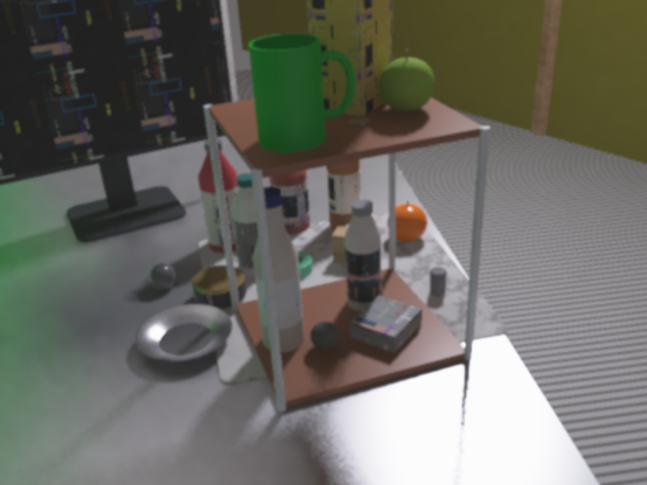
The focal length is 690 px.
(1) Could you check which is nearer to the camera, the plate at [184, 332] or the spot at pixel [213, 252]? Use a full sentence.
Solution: Between the plate at [184, 332] and the spot at pixel [213, 252], the one more in the foreground is the plate at [184, 332].
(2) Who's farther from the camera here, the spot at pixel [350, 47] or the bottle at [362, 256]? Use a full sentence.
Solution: Depth comparison of the spot at pixel [350, 47] and the bottle at [362, 256]: the farther is the bottle at [362, 256].
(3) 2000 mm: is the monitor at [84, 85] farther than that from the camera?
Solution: No.
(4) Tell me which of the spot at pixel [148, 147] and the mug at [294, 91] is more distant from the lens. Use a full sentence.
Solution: Given the spot at pixel [148, 147] and the mug at [294, 91], the farther one from the lens is the spot at pixel [148, 147].
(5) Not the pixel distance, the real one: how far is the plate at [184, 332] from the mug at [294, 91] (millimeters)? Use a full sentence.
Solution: The 3D distance between the plate at [184, 332] and the mug at [294, 91] comes to 450 mm.
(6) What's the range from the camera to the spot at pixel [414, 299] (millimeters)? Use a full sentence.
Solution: Seen from the camera, the spot at pixel [414, 299] lies at a depth of 1055 mm.
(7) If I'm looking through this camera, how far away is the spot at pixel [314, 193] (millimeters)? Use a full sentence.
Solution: The estimated depth of the spot at pixel [314, 193] from the camera is 1442 mm.
